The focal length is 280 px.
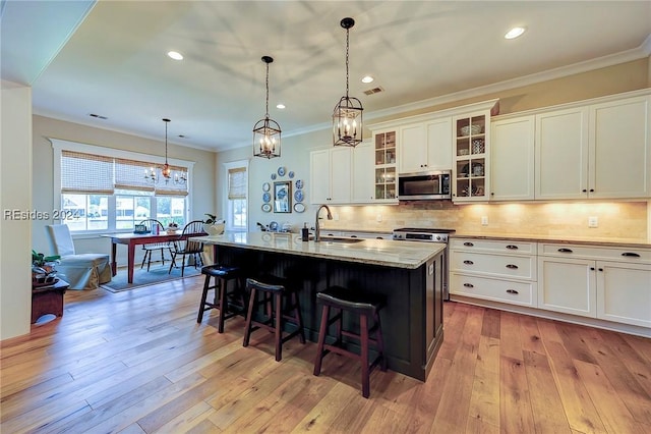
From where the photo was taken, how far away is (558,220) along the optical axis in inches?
131

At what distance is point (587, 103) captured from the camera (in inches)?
116

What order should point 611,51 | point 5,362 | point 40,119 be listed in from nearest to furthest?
point 5,362
point 611,51
point 40,119

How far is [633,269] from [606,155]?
1166mm

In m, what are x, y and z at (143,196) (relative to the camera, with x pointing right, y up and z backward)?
(-4.05, 0.46, -6.15)

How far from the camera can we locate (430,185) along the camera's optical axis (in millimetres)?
3824

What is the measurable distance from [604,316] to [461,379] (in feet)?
6.38

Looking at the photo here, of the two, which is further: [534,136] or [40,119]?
[40,119]

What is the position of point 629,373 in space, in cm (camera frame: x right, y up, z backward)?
(226, -116, -206)

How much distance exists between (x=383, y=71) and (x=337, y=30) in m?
0.97

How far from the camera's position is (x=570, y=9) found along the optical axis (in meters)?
2.27

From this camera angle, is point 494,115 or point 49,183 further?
point 49,183

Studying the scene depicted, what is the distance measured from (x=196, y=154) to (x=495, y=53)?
6559 millimetres

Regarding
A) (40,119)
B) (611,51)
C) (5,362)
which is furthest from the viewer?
(40,119)

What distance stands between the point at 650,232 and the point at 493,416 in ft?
9.28

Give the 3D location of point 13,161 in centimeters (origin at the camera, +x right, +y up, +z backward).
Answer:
(-297, 53, -263)

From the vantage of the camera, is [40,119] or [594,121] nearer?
[594,121]

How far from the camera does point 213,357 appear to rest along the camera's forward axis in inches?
90.3

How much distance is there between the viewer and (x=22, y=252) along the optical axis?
8.82 ft

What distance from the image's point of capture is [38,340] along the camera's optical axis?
2.54 m

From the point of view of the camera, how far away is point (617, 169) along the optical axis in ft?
9.28

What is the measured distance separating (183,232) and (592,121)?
19.8 ft

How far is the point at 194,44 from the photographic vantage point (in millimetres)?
2713
